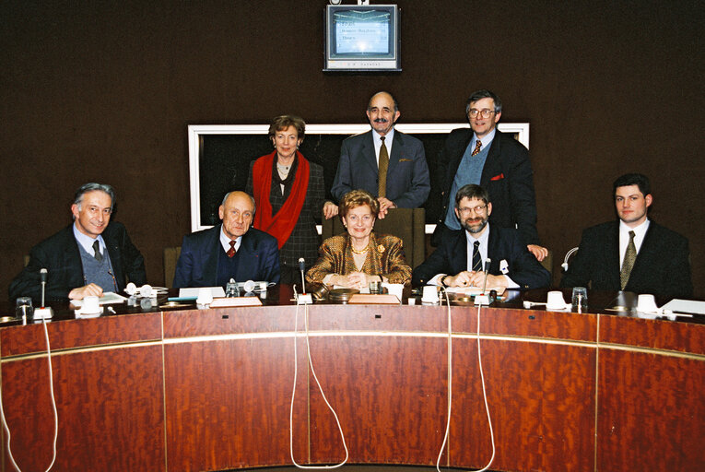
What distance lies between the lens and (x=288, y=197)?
3.73 metres

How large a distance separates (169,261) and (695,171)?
384 cm

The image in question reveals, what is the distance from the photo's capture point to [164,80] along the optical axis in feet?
14.4

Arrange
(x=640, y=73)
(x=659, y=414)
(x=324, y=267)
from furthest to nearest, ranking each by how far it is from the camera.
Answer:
(x=640, y=73) > (x=324, y=267) > (x=659, y=414)

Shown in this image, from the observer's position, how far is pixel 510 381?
7.48ft

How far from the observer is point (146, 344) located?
7.41 feet

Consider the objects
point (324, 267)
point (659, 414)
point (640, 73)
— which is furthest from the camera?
point (640, 73)

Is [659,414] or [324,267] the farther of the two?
[324,267]

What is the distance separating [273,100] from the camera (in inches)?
175

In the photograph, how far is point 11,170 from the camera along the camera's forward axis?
14.4 ft

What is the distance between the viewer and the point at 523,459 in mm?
2268

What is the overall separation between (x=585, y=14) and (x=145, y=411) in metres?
4.03

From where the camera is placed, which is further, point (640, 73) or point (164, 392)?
point (640, 73)

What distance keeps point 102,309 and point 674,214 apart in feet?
13.3

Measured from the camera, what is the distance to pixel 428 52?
439 cm

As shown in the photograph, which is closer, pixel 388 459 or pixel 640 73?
pixel 388 459

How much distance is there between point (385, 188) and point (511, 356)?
68.5 inches

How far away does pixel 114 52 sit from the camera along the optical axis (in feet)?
14.4

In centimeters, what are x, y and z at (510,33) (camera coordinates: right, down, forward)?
(119, -153, 434)

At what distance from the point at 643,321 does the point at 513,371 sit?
513 mm

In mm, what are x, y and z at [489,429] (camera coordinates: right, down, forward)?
(550, 774, 2299)

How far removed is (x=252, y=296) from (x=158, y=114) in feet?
8.00

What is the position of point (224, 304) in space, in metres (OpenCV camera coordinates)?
(-0.53, 0.29, 2.39)
